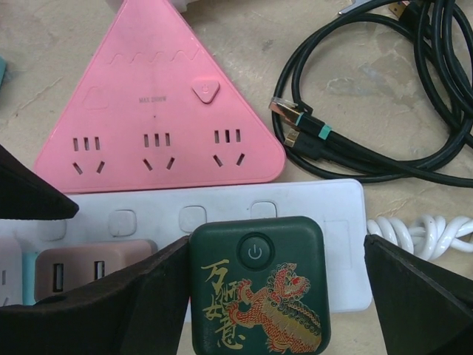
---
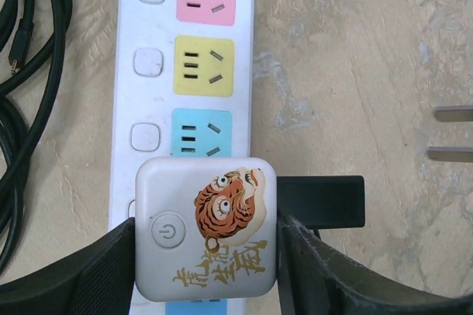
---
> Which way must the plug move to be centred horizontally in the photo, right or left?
right
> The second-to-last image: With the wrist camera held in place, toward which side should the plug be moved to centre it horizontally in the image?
right
